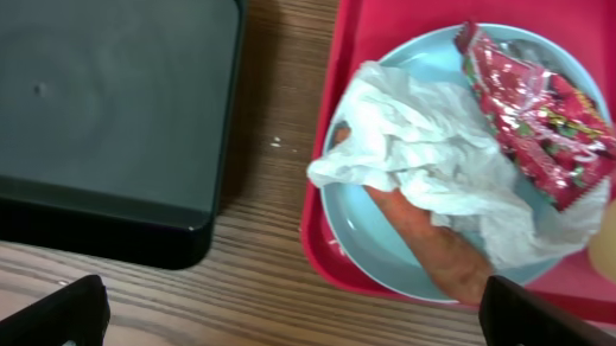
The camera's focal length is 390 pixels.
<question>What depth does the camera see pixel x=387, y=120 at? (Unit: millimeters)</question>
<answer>Estimated at 206 mm.</answer>
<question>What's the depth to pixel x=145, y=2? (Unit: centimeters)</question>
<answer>It's roughly 24 cm from the lens.</answer>
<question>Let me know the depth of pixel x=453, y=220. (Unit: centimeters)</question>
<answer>25 cm, roughly.</answer>
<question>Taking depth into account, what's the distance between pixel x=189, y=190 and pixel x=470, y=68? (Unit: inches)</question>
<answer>8 in</answer>
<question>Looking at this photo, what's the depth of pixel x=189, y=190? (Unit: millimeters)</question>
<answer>That's 269 mm.</answer>
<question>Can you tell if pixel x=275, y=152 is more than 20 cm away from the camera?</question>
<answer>yes</answer>
